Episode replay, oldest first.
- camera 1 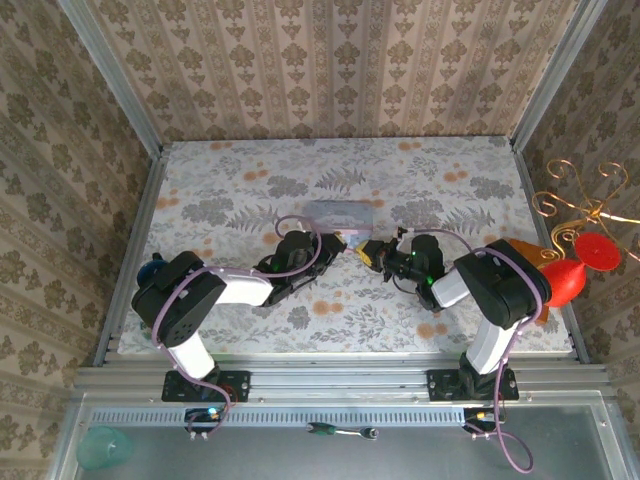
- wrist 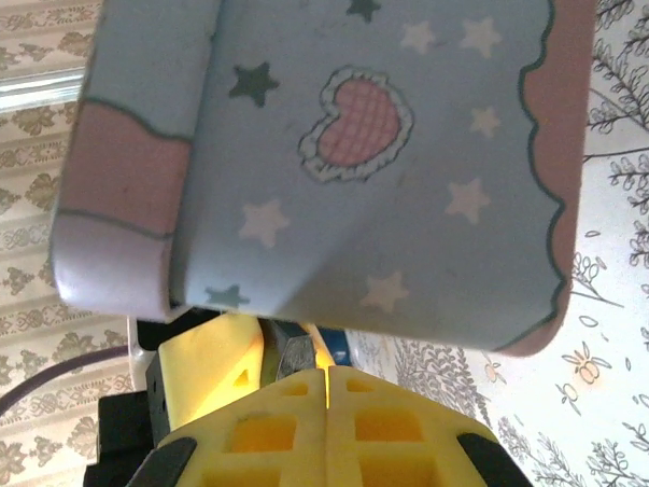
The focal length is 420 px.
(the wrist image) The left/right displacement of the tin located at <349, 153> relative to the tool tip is 3 millimetres right.
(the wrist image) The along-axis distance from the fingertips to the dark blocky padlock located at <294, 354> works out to 23 millimetres.
